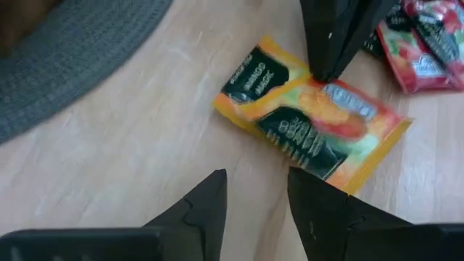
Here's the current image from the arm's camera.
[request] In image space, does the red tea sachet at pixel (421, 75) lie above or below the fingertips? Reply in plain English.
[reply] The red tea sachet at pixel (421, 75) appears above the fingertips in the camera image.
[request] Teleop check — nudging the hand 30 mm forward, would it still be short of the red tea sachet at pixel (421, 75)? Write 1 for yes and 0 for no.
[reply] 1
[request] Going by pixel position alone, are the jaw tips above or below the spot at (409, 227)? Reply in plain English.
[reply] In the 2D image, the jaw tips are above the spot at (409, 227).
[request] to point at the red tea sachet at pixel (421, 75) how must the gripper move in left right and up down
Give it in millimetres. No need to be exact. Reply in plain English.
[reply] Roughly 117 mm right and 39 mm up.
